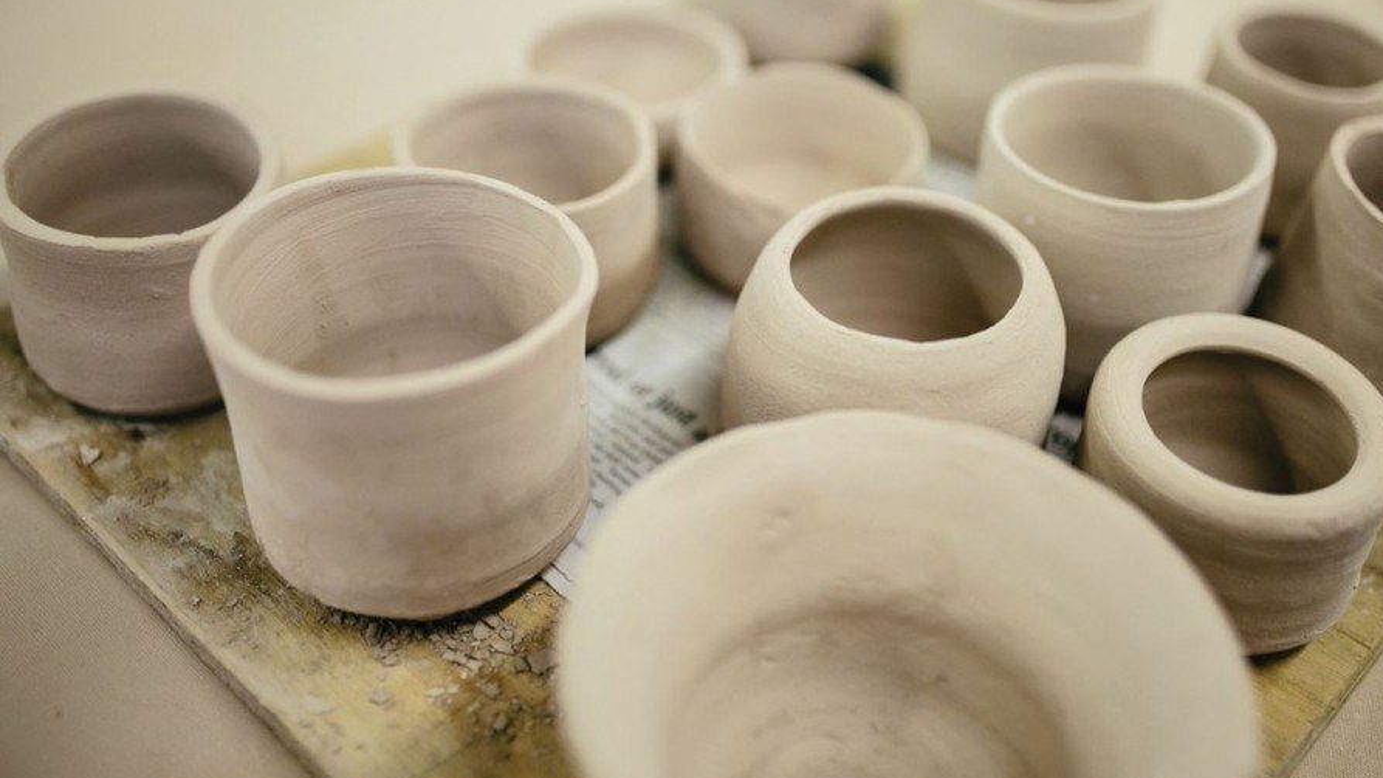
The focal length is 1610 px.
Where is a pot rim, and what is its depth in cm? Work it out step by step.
Position in the image: (401, 382)
Opposite edges: (195, 315), (595, 282)
Size in pixels = sqrt((595 - 195)^2 + (315 - 282)^2) = 401 px
Real size ≈ 8.9 cm
Distance = focal length * real size / size in pixels = 1610 * 8.9 / 401 = 35.7 cm
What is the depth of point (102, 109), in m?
0.47
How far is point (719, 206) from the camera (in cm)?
49.8
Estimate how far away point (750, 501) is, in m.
0.36
